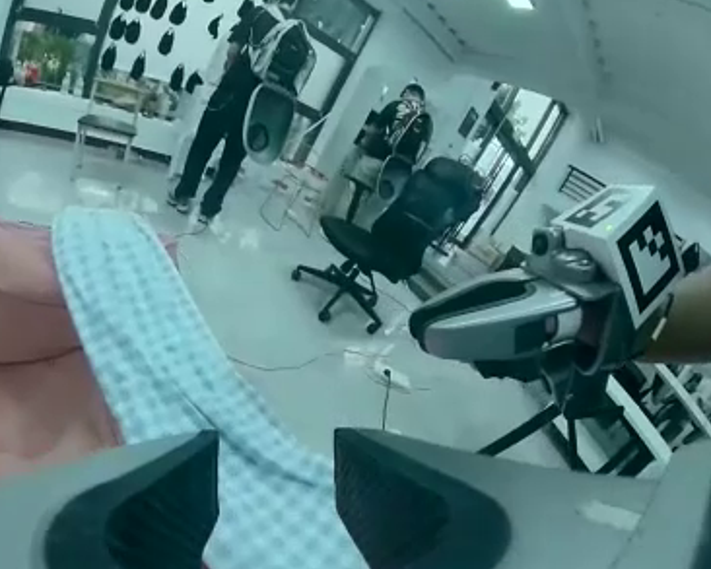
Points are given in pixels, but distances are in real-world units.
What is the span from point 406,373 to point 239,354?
101.5 cm

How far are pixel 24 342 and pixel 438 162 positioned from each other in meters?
2.115

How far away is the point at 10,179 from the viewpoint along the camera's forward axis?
35.51 inches

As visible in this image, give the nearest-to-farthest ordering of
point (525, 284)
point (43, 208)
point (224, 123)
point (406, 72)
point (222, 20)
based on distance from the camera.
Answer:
point (525, 284) < point (43, 208) < point (224, 123) < point (222, 20) < point (406, 72)

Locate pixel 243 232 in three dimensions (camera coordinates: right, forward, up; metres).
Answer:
(-0.816, 2.051, 0.400)

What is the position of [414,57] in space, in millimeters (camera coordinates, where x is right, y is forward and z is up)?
(911, 3334, 2880)

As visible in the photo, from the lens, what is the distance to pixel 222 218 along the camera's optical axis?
204.3 cm

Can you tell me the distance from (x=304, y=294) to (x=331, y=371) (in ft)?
1.985

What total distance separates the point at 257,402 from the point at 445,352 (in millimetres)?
252

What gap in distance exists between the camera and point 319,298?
186.9 cm

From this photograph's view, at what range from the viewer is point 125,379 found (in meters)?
0.237

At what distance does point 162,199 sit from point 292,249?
1.070 m

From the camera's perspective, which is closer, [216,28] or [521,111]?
[216,28]

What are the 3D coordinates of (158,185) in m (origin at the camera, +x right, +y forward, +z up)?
(-1.498, 1.877, 0.803)

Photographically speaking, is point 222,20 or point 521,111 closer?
point 222,20

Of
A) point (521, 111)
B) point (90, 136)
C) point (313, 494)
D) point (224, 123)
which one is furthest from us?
point (521, 111)

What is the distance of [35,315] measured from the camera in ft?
0.713

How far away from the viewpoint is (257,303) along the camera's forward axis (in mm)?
1457

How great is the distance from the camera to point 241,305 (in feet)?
4.476

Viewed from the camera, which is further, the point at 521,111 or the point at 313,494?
the point at 521,111

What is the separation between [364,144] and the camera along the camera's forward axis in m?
2.893

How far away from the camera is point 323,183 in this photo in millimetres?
3044

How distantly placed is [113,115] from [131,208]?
1.329 m
